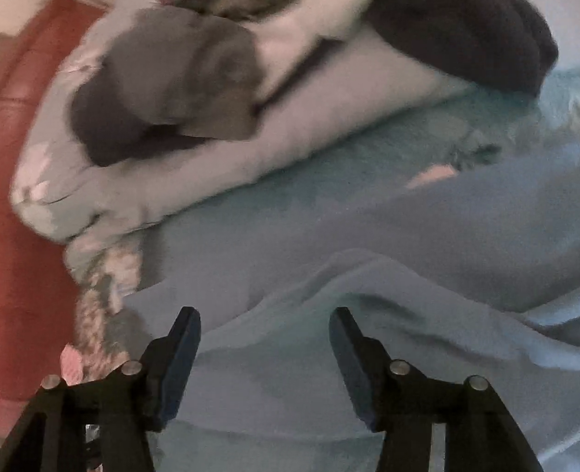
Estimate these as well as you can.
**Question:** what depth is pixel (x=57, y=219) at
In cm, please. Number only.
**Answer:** 43.3

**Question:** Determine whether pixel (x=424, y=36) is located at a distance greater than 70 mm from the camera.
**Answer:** yes

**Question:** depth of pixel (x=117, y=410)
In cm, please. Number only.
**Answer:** 5.4

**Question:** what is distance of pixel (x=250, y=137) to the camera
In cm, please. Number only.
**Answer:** 24.8

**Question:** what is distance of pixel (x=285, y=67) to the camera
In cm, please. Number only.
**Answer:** 20.9

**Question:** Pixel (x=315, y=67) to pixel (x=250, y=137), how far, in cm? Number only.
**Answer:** 8.7

